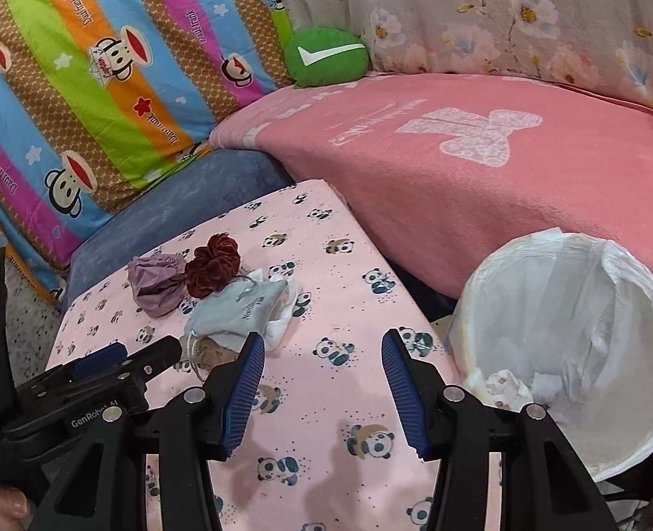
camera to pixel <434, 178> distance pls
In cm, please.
36.2 centimeters or so.
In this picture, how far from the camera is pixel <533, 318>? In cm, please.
Roughly 30.4 centimeters.
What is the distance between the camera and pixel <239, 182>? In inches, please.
28.3 inches from the camera.
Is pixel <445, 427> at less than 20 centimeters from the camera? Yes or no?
yes
